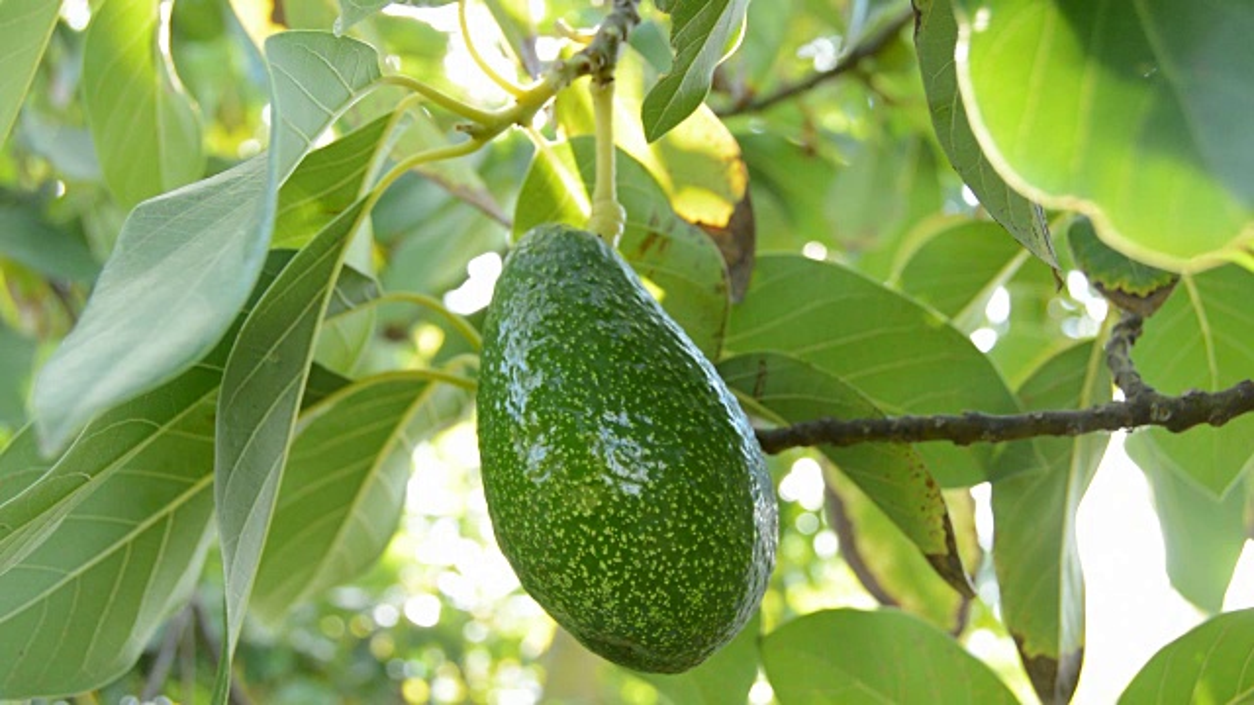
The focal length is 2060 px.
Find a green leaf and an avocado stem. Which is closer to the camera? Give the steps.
Green leaf: pixel (269, 404), depth ≈ 48.3 cm
Avocado stem: pixel (604, 165), depth ≈ 56.6 cm
Depths: 48.3 < 56.6
Answer: green leaf
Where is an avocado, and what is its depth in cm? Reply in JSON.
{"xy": [616, 461], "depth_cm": 47.3}
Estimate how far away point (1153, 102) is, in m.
0.37
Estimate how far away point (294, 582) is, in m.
0.66
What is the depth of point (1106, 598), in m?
0.75
